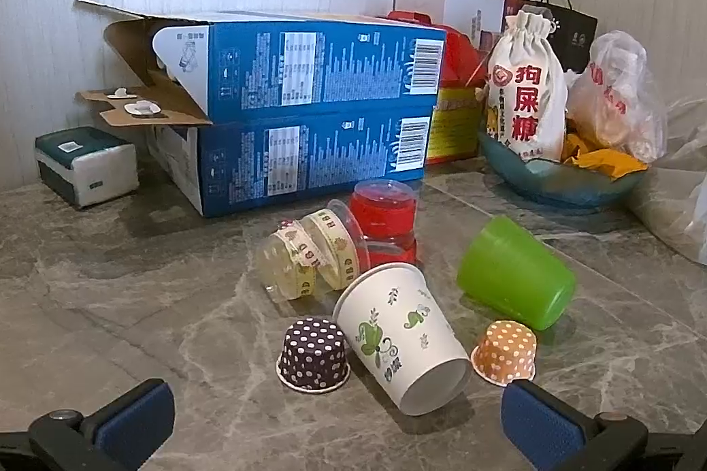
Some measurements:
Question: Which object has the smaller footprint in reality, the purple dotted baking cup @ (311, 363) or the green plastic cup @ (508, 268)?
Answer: The purple dotted baking cup.

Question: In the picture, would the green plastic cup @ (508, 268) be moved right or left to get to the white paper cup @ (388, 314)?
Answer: Left.

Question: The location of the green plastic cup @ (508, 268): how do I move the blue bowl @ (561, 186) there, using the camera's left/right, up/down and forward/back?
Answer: Left 14.3 centimeters, down 10.1 centimeters, back 19.4 centimeters.

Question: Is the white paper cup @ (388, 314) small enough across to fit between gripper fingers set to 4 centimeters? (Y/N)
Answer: N.

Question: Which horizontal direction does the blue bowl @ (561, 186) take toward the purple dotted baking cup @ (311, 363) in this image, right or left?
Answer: Left.

